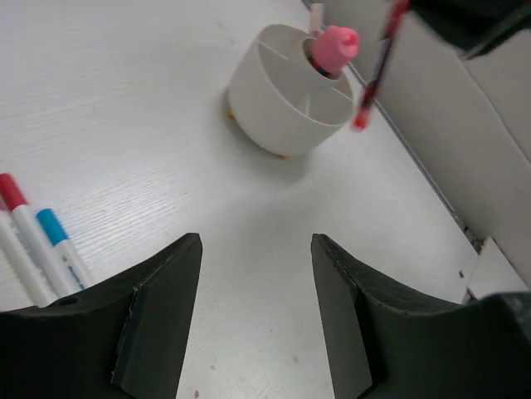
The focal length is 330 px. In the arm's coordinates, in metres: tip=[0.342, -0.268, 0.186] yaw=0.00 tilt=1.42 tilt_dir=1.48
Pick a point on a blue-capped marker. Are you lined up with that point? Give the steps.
Blue-capped marker: pixel (80, 274)
Spot straight below the gripper: (158, 307)
Gap right in the picture ≈ -0.066 m
Gap up in the picture ≈ 0.016 m
Picture right, in the arm's axes = (cos(yaw), sin(yaw)) = (cos(0.00), sin(0.00)) = (1.000, 0.000)
Picture up, in the arm's axes = (-sin(yaw), cos(yaw)) = (0.000, 1.000)
Move = gap right × picture right + gap up × picture up = -0.066 × (1.000, 0.000) + 0.016 × (0.000, 1.000) = (-0.066, 0.016) m
Goal = tip + move = (0.342, -0.268) + (-0.066, 0.016) = (0.276, -0.252) m
Distance to move = √((-0.066)² + 0.016²) = 0.068 m
Lined up (within 0.02 m)? 0.068 ≥ 0.02, so no
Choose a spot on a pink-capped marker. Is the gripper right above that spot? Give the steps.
Pink-capped marker: pixel (22, 214)
Spot straight below the gripper: (158, 307)
Gap right in the picture ≈ -0.115 m
Gap up in the picture ≈ 0.055 m
Picture right, in the arm's axes = (cos(yaw), sin(yaw)) = (cos(0.00), sin(0.00)) = (1.000, 0.000)
Picture up, in the arm's axes = (-sin(yaw), cos(yaw)) = (0.000, 1.000)
Move = gap right × picture right + gap up × picture up = -0.115 × (1.000, 0.000) + 0.055 × (0.000, 1.000) = (-0.115, 0.055) m
Goal = tip + move = (0.342, -0.268) + (-0.115, 0.055) = (0.227, -0.213) m
Distance to move = √((-0.115)² + 0.055²) = 0.127 m
Lined up (within 0.02 m)? 0.127 ≥ 0.02, so no
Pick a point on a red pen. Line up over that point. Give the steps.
Red pen: pixel (362, 116)
Spot straight below the gripper: (158, 307)
Gap right in the picture ≈ 0.069 m
Gap up in the picture ≈ 0.096 m
Picture right, in the arm's axes = (cos(yaw), sin(yaw)) = (cos(0.00), sin(0.00)) = (1.000, 0.000)
Picture up, in the arm's axes = (-sin(yaw), cos(yaw)) = (0.000, 1.000)
Move = gap right × picture right + gap up × picture up = 0.069 × (1.000, 0.000) + 0.096 × (0.000, 1.000) = (0.069, 0.096) m
Goal = tip + move = (0.342, -0.268) + (0.069, 0.096) = (0.411, -0.172) m
Distance to move = √(0.069² + 0.096²) = 0.118 m
Lined up already (within 0.02 m)? 0.118 ≥ 0.02, so no
